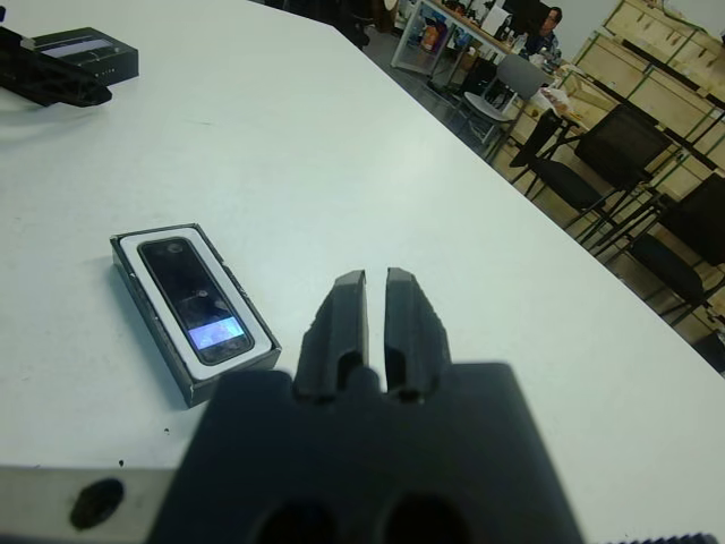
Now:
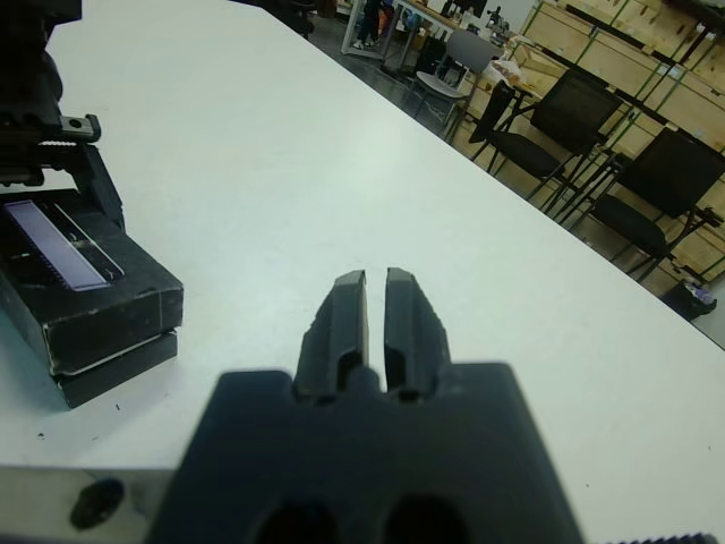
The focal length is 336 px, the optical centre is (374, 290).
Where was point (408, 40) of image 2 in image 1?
[457, 58]
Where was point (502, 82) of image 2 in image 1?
[550, 110]
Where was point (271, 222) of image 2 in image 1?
[348, 249]
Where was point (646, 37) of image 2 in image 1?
[702, 80]
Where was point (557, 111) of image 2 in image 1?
[603, 144]
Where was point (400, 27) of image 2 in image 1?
[451, 45]
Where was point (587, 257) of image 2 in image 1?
[635, 307]
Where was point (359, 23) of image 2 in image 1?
[411, 38]
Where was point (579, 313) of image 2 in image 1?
[627, 365]
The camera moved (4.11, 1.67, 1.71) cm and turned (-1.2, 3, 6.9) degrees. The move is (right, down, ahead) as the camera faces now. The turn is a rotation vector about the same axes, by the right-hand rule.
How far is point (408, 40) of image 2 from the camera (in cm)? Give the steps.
Match in image 1: (457, 58)
Lens distortion: small
Corrected for the turn = (457, 58) rotated by (1.2, -3, -6.9) degrees = (411, 42)
Parallax in x = 411 - 408 = 3 px, too small to triangulate
Depth ≈ 317.3 cm
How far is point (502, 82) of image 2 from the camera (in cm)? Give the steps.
Match in image 1: (550, 110)
Lens distortion: small
Corrected for the turn = (550, 110) rotated by (1.2, -3, -6.9) degrees = (507, 87)
Parallax in x = 507 - 502 = 5 px, too small to triangulate
Depth ≈ 202.7 cm
